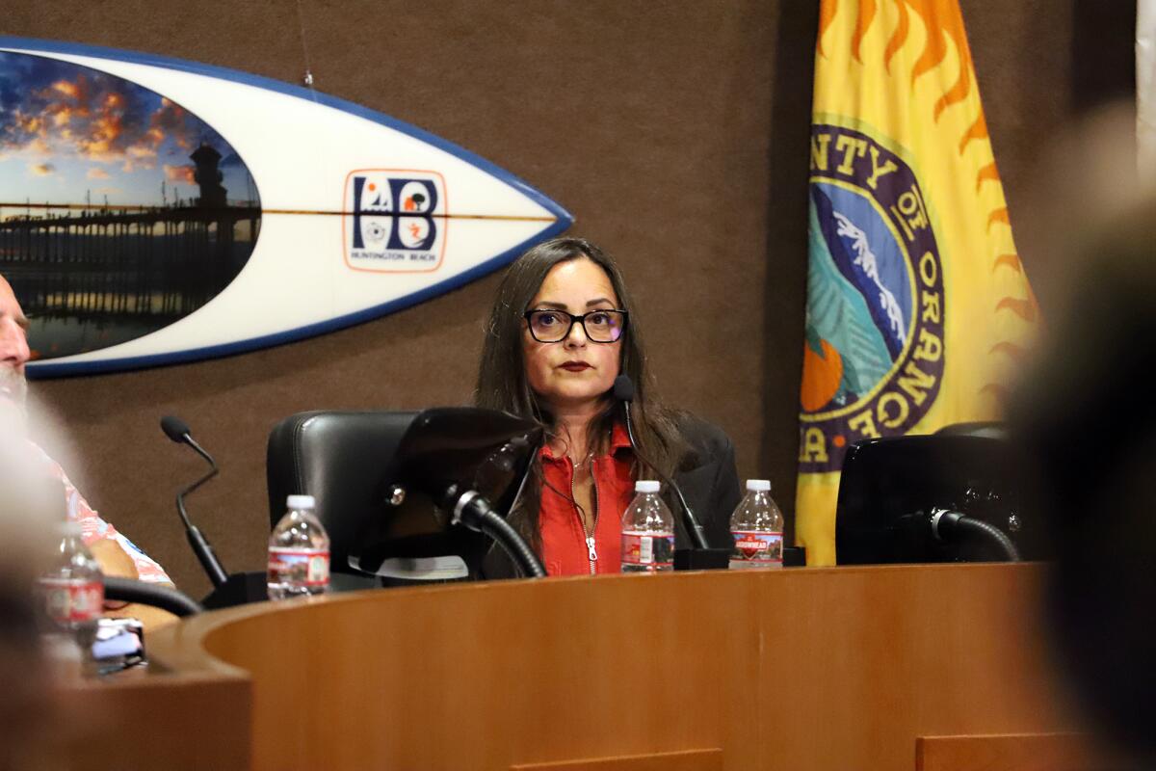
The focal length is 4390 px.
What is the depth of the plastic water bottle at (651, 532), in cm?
543.3
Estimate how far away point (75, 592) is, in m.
4.338
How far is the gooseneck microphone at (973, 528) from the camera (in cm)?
522.0
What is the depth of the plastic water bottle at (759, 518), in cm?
535.2
